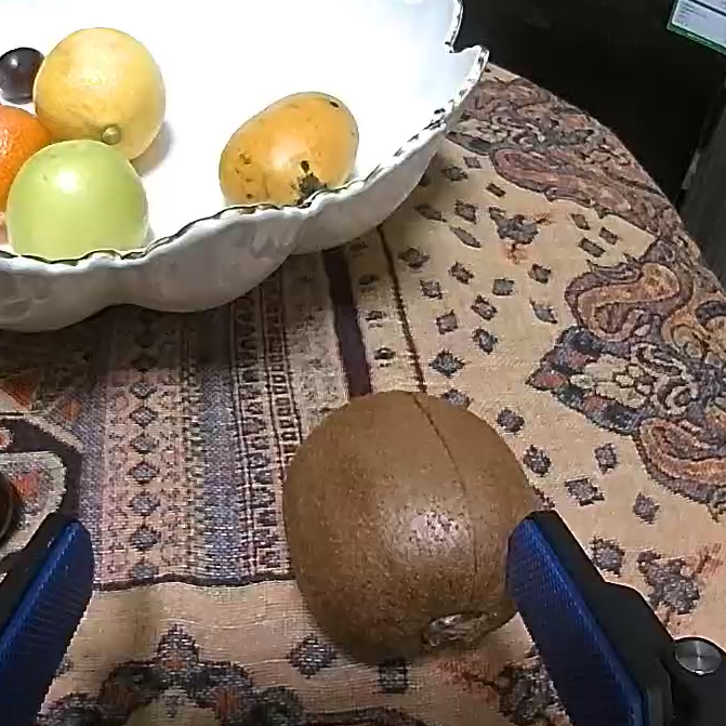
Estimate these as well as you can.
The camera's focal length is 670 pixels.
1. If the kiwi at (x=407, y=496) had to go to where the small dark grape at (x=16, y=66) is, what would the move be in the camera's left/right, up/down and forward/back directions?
16.1cm left; 16.6cm up; 16.1cm forward
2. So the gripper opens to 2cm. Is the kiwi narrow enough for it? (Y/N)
N
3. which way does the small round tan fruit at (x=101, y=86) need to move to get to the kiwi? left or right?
Right
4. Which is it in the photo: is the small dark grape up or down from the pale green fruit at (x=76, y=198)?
Up
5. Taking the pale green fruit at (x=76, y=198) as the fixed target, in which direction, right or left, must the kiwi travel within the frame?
Left
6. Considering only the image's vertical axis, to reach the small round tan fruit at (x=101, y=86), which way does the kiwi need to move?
Up
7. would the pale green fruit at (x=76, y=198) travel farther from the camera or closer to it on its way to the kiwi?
Closer
